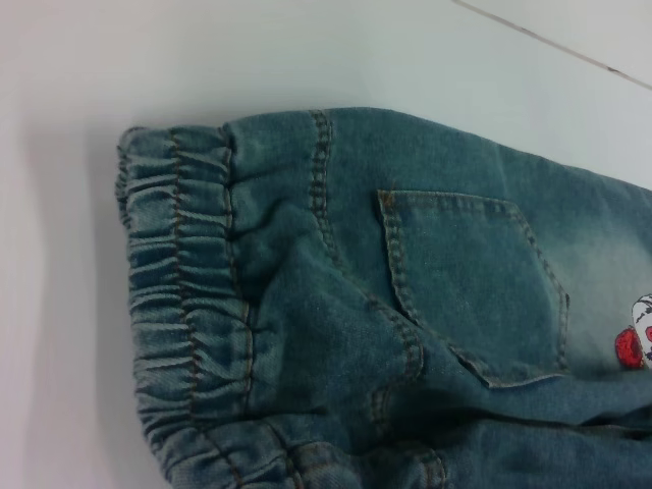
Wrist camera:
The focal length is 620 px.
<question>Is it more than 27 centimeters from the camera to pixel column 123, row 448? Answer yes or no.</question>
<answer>no</answer>
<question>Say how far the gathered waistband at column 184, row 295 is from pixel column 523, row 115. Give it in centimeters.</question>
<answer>~28.7 centimeters</answer>
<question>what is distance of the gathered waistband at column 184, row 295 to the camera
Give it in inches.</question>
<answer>~9.3 inches</answer>
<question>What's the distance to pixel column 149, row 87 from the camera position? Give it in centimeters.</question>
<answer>~27.1 centimeters</answer>
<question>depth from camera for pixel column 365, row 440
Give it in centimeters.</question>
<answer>~25.9 centimeters</answer>
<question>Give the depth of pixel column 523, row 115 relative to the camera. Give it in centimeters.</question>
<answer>~42.2 centimeters</answer>
